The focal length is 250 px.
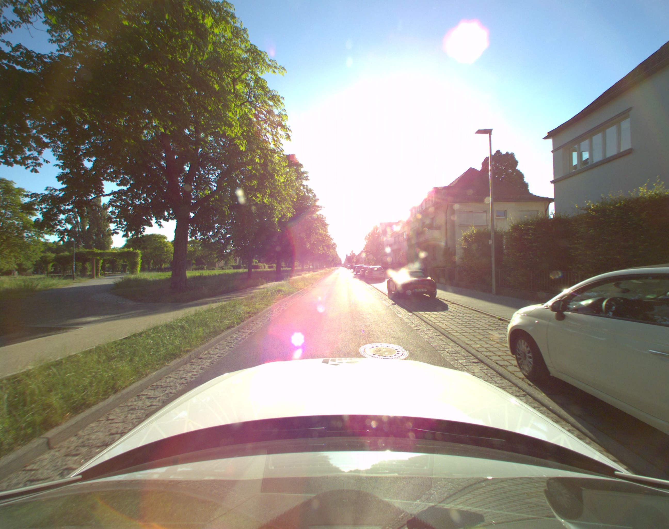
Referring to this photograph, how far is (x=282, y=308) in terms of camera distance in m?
9.56

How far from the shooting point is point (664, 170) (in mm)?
7338

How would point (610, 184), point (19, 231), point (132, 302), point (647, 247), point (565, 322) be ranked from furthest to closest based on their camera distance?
1. point (19, 231)
2. point (132, 302)
3. point (610, 184)
4. point (647, 247)
5. point (565, 322)

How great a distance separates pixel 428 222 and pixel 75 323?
28.0 m

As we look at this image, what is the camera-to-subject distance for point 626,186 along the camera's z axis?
328 inches

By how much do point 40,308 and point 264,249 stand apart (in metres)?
20.8

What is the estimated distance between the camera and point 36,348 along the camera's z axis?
15.9ft

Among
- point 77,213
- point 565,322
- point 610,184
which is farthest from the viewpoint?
point 77,213

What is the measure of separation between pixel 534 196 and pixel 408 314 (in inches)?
965

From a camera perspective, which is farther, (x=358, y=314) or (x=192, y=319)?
(x=358, y=314)

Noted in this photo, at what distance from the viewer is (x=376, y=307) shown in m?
8.90

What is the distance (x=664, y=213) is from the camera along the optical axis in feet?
18.6

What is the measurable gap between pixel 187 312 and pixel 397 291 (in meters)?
8.27

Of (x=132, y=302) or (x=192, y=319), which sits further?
(x=132, y=302)

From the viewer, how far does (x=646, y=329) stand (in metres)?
2.01

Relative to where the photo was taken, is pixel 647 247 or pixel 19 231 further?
pixel 19 231

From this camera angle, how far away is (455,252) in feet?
78.7

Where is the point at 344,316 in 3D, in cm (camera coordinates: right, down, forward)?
(17, 157, 750)

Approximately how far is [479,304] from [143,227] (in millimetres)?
16247

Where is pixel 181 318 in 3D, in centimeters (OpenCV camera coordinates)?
(-472, 164, 750)

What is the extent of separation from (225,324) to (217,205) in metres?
7.97

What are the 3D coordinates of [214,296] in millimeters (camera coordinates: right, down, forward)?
(-6236, 1628, 12498)

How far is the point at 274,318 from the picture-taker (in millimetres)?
7816
